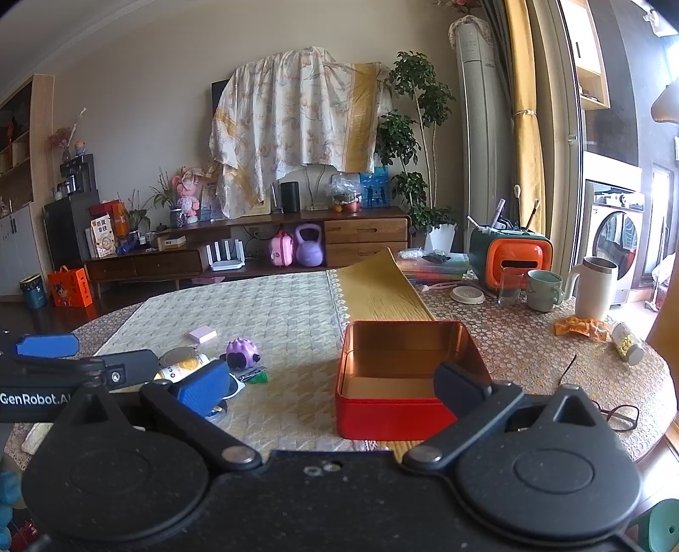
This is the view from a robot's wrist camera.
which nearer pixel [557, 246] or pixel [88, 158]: pixel [557, 246]
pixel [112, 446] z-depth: 5 cm
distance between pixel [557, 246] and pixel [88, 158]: 359 cm
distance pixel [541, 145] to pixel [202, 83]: 228 cm
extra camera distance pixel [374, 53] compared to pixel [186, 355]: 119 cm
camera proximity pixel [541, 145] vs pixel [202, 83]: pixel [541, 145]
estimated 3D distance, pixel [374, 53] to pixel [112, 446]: 232 cm
